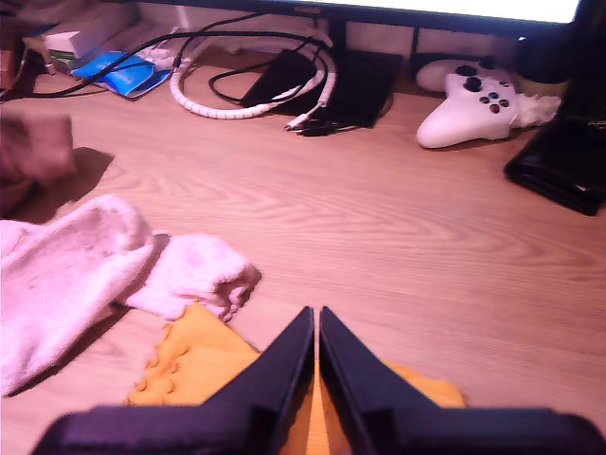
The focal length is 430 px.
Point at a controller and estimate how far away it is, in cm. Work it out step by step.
Location: (478, 109)
Edge pixels: (434, 110), (517, 110)
Apparent size = 517 - 434 = 83 px
True size ≈ 8.5 cm
Distance = focal length * true size / apparent size = 430 * 8.5 / 83 = 44.0 cm
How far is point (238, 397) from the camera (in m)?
0.081
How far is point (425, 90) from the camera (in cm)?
56.2
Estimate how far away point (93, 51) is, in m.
0.631
